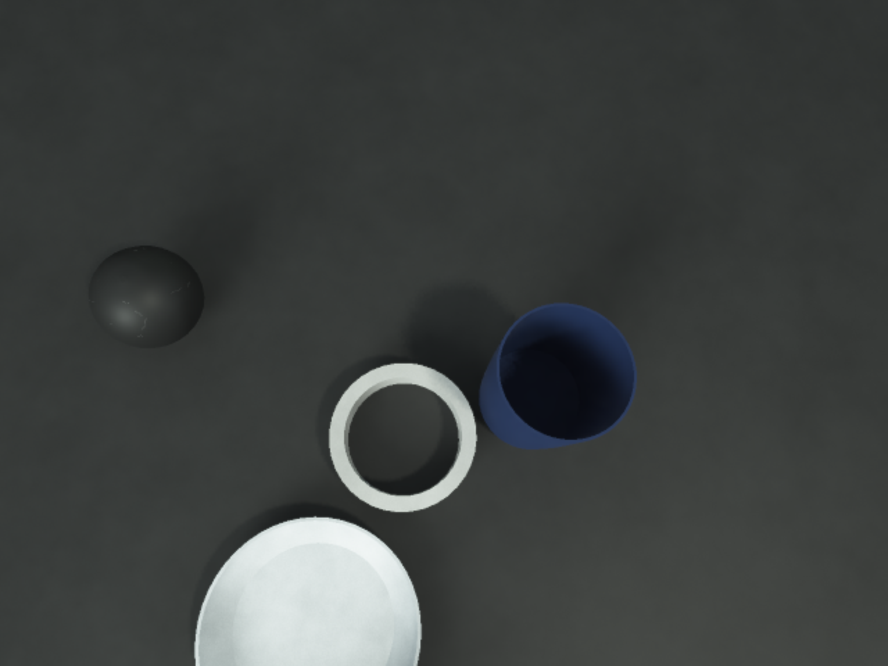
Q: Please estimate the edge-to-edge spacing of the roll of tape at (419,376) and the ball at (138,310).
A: roughly 0.108 m
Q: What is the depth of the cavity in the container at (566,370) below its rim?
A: roughly 0.095 m
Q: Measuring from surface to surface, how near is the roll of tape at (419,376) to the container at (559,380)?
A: roughly 0.008 m
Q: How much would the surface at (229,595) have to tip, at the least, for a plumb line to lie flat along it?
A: roughly 49 degrees
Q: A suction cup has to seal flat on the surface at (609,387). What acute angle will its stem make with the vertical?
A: roughly 89 degrees
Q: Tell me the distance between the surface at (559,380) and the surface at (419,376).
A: roughly 0.101 m
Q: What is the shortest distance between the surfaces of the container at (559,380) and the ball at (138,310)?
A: roughly 0.192 m
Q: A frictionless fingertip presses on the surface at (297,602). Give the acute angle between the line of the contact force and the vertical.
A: roughly 0 degrees
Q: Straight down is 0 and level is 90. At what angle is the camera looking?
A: roughly 15 degrees
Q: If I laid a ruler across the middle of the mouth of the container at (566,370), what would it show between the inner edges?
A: roughly 0.073 m
